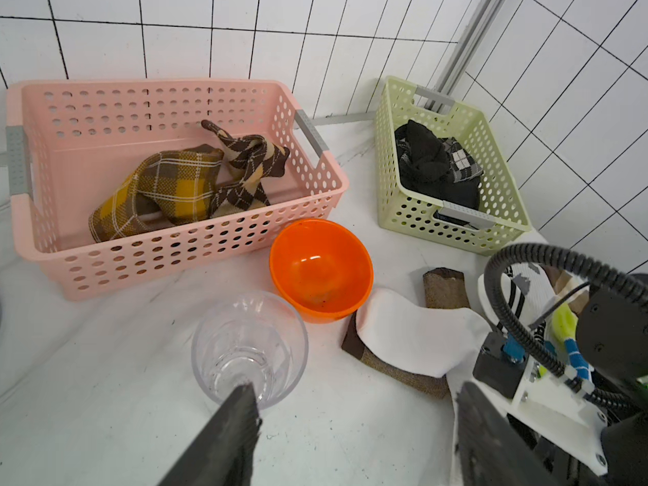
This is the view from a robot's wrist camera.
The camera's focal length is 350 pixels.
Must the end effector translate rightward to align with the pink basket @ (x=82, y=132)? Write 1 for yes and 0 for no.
0
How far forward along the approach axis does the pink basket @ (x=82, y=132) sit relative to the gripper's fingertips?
Roughly 33.0 cm
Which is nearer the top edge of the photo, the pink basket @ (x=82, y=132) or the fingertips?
The pink basket @ (x=82, y=132)
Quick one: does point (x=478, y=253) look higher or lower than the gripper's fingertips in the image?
Higher
